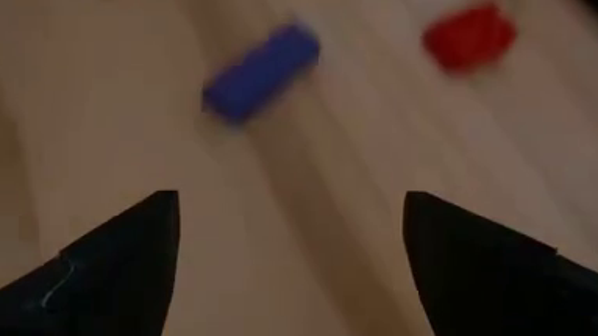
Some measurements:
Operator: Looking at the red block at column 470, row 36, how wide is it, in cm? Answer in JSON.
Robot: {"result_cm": 4.9}
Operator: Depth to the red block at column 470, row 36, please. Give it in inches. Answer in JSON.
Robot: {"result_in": 11.9}
